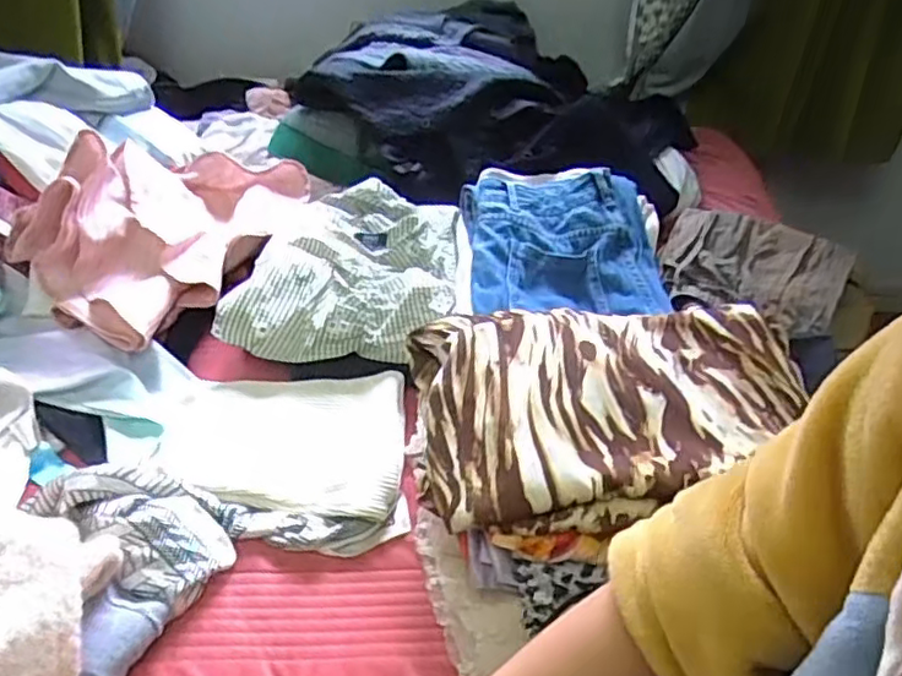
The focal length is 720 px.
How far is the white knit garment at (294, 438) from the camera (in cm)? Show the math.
Endpoints: (156, 451), (405, 449)
Physical span ~ 26.5 cm
Span in pixels = sqrt((405 - 156)**2 + (451 - 449)**2) = 249 px
Distance = focal length * physical span / span in pixels = 720 * 26.5 / 249 = 76.6 cm
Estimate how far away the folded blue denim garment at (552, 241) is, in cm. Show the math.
Endpoints: (466, 239), (657, 239)
Physical span ~ 24.3 cm
Span in pixels = 657 - 466 = 191 px
Distance = focal length * physical span / span in pixels = 720 * 24.3 / 191 = 91.6 cm
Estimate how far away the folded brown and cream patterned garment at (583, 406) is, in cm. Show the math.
Endpoints: (417, 424), (799, 416)
Physical span ~ 35.0 cm
Span in pixels = sqrt((799 - 417)**2 + (424 - 416)**2) = 382 px
Distance = focal length * physical span / span in pixels = 720 * 35.0 / 382 = 66.0 cm
